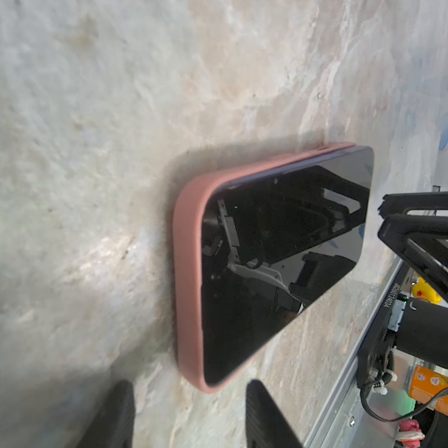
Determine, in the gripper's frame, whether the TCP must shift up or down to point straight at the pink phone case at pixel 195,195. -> up
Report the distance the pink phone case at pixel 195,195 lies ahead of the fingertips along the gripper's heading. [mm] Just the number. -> 23
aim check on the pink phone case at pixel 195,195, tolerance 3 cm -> No.
